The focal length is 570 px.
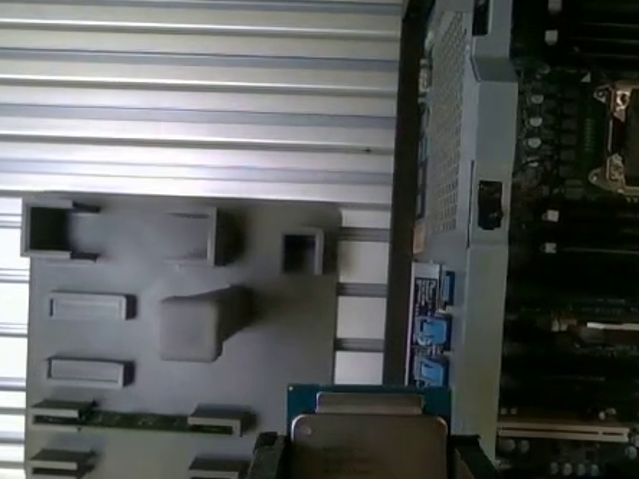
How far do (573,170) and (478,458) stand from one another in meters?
0.29

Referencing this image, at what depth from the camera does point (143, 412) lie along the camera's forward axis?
0.40 metres

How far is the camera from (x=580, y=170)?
38.2 centimetres

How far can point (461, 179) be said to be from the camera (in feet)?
0.82

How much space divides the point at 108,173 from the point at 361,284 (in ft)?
0.65

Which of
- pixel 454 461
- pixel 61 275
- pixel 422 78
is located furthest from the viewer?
pixel 61 275

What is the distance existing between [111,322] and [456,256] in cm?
25.9

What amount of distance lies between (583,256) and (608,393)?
9.5 centimetres

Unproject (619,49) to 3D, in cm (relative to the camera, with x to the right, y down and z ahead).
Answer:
(20.0, -12.6, 38.4)

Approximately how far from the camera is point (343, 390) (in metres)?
0.16

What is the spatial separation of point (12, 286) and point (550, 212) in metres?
0.38

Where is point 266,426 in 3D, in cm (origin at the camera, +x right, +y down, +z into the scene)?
(-3.7, 13.3, 39.5)

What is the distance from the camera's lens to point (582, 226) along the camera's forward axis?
0.38 metres

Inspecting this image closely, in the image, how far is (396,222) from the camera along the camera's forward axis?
0.39 m

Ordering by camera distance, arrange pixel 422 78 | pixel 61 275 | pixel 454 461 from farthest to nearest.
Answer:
pixel 61 275, pixel 422 78, pixel 454 461

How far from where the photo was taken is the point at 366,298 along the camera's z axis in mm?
402

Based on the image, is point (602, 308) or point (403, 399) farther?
point (602, 308)

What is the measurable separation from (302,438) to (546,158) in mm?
299

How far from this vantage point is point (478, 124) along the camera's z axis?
23.3 centimetres

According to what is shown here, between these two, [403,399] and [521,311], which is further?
[521,311]

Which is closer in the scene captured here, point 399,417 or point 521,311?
point 399,417

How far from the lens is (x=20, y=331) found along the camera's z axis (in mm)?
406

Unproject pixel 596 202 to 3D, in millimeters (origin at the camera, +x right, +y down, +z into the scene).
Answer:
(185, -25, 380)
